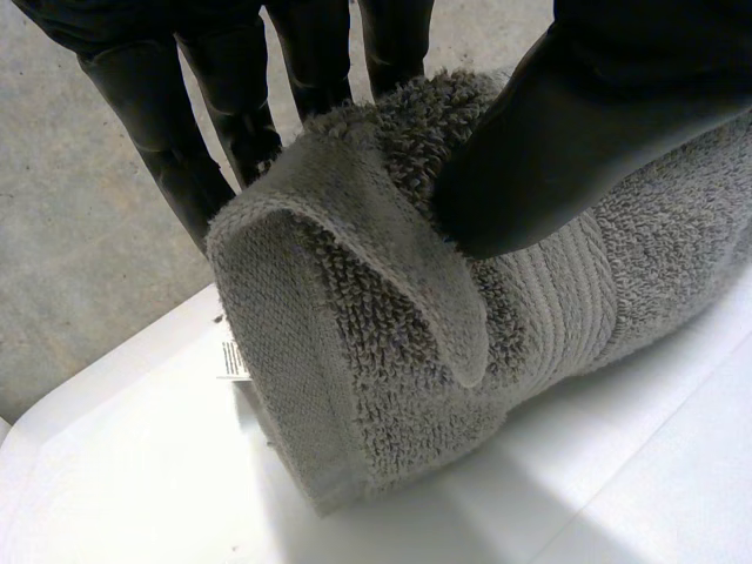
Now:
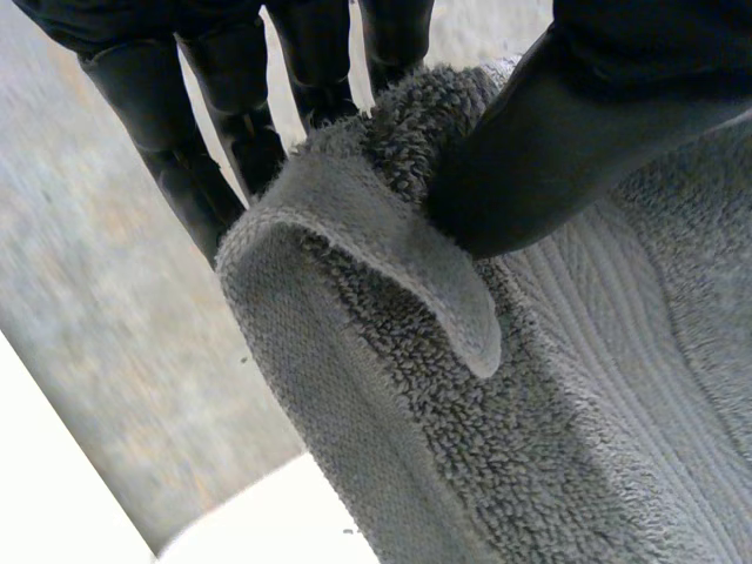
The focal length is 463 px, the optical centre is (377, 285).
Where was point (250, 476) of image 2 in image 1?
[118, 332]
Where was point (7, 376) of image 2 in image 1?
out of view
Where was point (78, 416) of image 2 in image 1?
out of view
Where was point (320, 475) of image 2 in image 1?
[194, 317]
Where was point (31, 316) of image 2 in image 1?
out of view
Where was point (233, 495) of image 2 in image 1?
[100, 354]
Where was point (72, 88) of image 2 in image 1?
out of view
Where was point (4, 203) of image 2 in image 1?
out of view
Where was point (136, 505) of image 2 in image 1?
out of view
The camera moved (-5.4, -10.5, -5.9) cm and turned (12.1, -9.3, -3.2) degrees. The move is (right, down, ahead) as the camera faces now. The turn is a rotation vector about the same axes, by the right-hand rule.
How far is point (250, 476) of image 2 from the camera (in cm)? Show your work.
In image 1: (118, 332)
Lens distortion: small
With the camera's turn undone = (118, 332) rotated by (-12.1, 9.3, 3.2) degrees = (197, 415)
Disparity in y = 415 - 476 = -61 px
Pixels from centre = 415 - 285 = 130 px
Depth = (focal length * move down - pixels from centre * move ahead) / disparity = (463 * (-10.5) - 130 * (-5.9)) / (-61) = (-4861.5 - (-767)) / (-61) = -4094.5 / (-61) = 67.1 cm
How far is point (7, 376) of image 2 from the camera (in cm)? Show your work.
In image 1: out of view, so can't triangulate
Depth ≈ 55.3 cm
